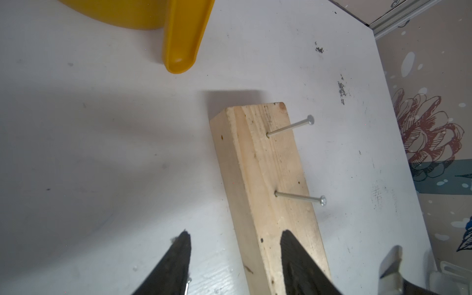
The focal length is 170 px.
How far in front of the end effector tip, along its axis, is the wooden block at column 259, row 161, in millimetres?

68 millimetres.

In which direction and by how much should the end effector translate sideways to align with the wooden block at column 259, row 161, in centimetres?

Right: 2.3 centimetres.

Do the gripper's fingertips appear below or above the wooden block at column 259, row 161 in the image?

Below.

